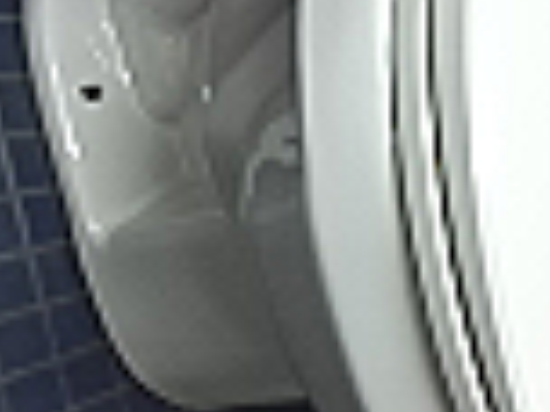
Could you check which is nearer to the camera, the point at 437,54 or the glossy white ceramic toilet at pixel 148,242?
the point at 437,54

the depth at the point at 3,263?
623 millimetres

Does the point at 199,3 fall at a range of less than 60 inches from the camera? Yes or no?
yes

